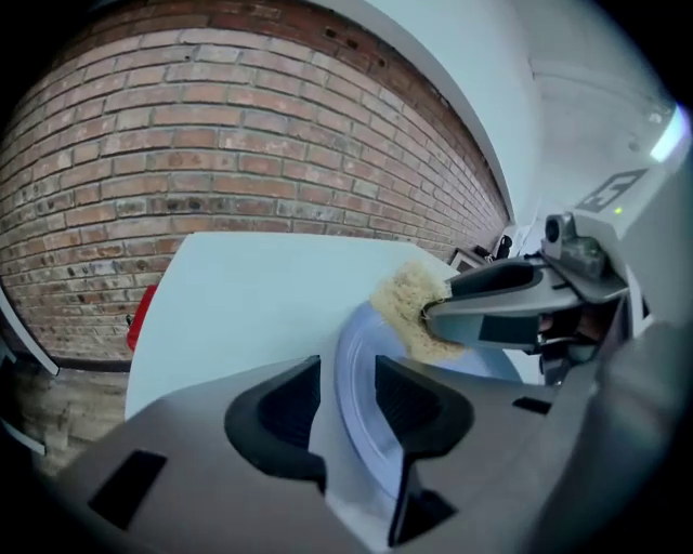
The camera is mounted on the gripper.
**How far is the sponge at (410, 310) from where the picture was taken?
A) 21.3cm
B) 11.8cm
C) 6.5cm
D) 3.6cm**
B) 11.8cm

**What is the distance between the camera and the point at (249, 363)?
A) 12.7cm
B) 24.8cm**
A) 12.7cm

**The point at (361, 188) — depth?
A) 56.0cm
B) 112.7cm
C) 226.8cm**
A) 56.0cm

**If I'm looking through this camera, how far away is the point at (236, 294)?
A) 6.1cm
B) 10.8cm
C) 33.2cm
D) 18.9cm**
D) 18.9cm

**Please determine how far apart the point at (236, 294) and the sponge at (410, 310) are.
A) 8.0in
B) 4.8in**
A) 8.0in

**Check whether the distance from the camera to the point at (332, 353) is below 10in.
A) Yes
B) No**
A) Yes

